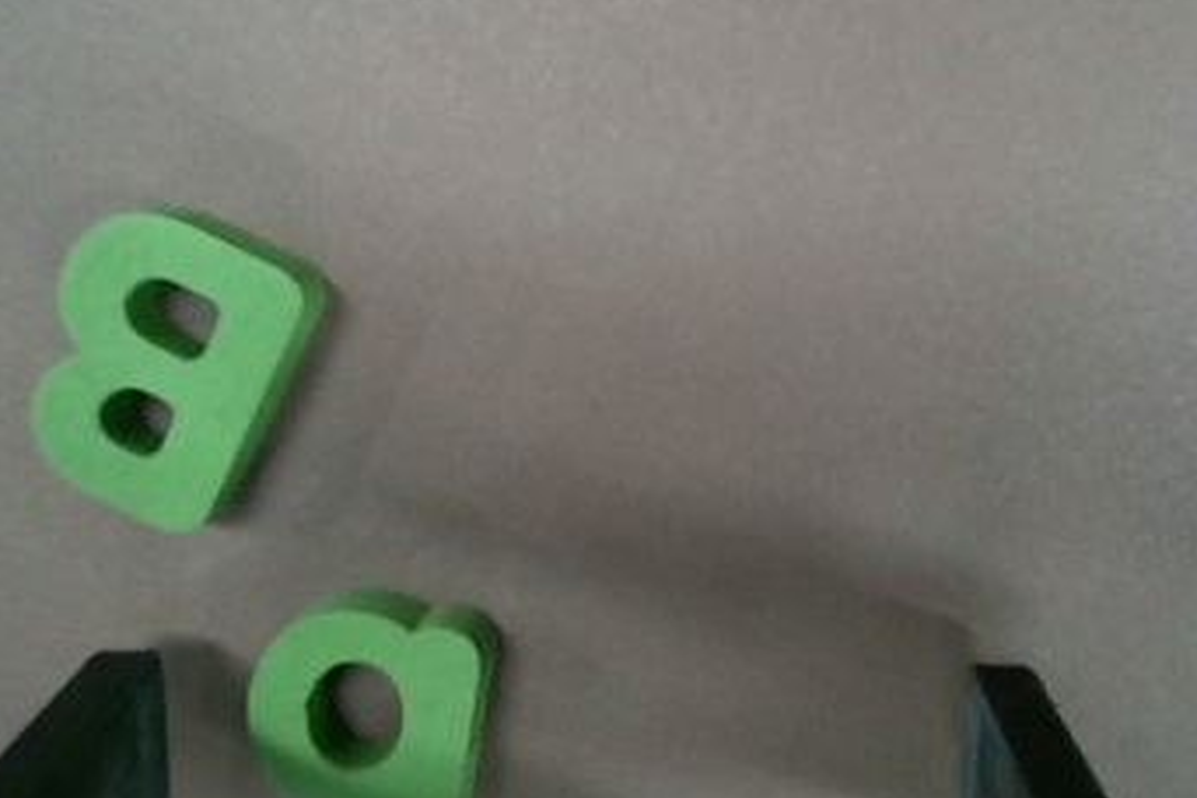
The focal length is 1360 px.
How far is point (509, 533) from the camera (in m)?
0.15
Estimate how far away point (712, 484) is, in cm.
14.8
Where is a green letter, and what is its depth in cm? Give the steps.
Pixel: (155, 418)
Opposite edges: (98, 496), (221, 225)
Size in pixels = √((221 - 98)² + (496 - 225)²) = 298 px
Physical size ≈ 3.2 cm
Distance from the camera = focal length · physical size / size in pixels = 1360 · 3.2 / 298 = 14.6 cm
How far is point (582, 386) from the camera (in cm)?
14.8
